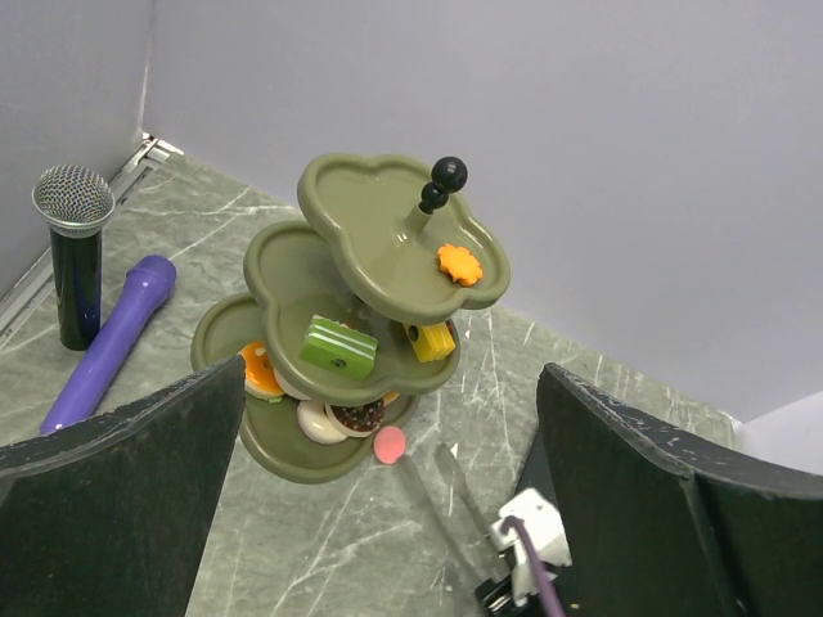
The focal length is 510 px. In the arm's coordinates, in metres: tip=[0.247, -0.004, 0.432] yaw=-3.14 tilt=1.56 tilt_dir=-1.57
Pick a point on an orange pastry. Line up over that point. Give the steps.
Orange pastry: at (458, 262)
Where the gripper would land: (185, 595)
Error right in the image ≈ 0.125 m
Error up in the image ≈ 0.229 m
Image right, in the arm's axes = (cos(yaw), sin(yaw)) = (cos(-3.14), sin(-3.14)) = (-1.000, -0.002)
Image up, in the arm's axes = (-sin(yaw), cos(yaw)) = (0.002, -1.000)
Move = error right × image right + error up × image up = 0.125 × (-1.000, -0.002) + 0.229 × (0.002, -1.000) = (-0.125, -0.229) m
Target = tip + move = (0.247, -0.004) + (-0.125, -0.229) = (0.122, -0.233) m
Distance to move = √((-0.125)² + (-0.229)²) = 0.261 m
Lined up to begin with (within 0.02 m)? 0.261 ≥ 0.02, so no
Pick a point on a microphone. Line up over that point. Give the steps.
Microphone: at (72, 198)
Where the gripper would land: (185, 595)
Error right in the image ≈ -0.169 m
Error up in the image ≈ 0.210 m
Image right, in the arm's axes = (cos(yaw), sin(yaw)) = (cos(-3.14), sin(-3.14)) = (-1.000, -0.002)
Image up, in the arm's axes = (-sin(yaw), cos(yaw)) = (0.002, -1.000)
Move = error right × image right + error up × image up = -0.169 × (-1.000, -0.002) + 0.210 × (0.002, -1.000) = (0.169, -0.210) m
Target = tip + move = (0.247, -0.004) + (0.169, -0.210) = (0.416, -0.214) m
Distance to move = √(0.169² + (-0.210)²) = 0.270 m
Lined up to begin with (within 0.02 m)? 0.270 ≥ 0.02, so no
